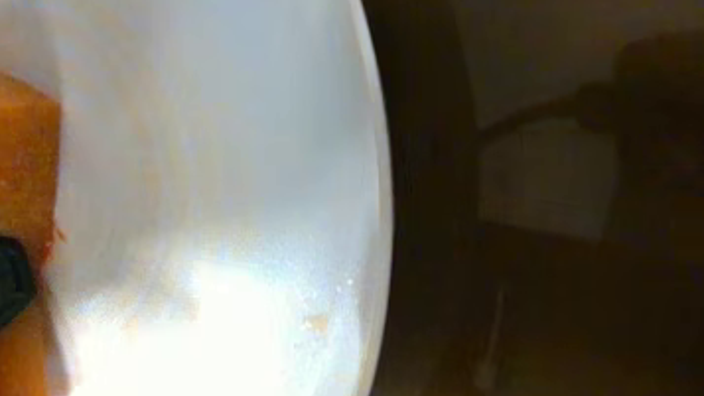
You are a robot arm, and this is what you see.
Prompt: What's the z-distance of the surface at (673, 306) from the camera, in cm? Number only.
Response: 9.2

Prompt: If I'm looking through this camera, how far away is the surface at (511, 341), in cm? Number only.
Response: 10.3

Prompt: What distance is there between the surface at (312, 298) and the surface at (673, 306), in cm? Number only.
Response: 6.0

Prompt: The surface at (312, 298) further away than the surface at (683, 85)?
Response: yes

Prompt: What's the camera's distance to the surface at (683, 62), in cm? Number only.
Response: 8.8

